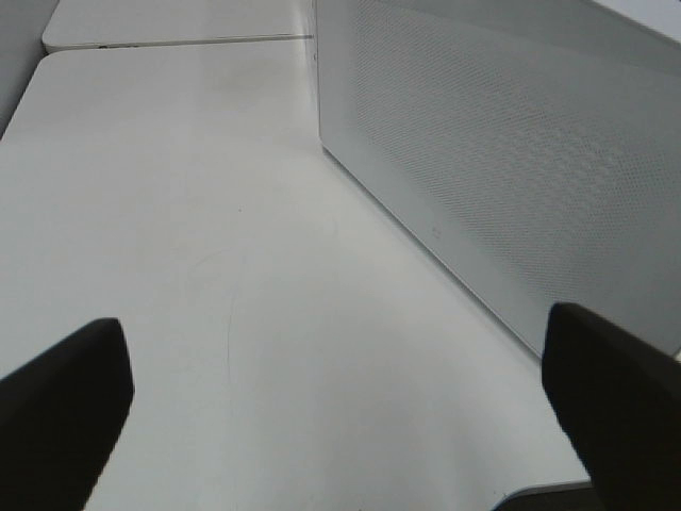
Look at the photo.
[INFO] 3D distance between the surface at (445,112) and the surface at (23,303) (inches): 14.2
[INFO] 3D distance between the surface at (140,408) and the surface at (383,117) (inches): 11.1
[INFO] 3D distance between the surface at (647,67) and the surface at (85,27) (inches): 28.3
[INFO] the surface at (23,303) depth from viewpoint (inches): 16.8
